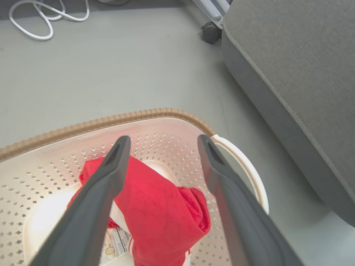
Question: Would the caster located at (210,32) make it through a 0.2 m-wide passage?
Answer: yep

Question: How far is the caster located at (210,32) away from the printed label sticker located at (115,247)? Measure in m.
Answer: 0.601 m

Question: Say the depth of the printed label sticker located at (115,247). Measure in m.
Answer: 0.268 m

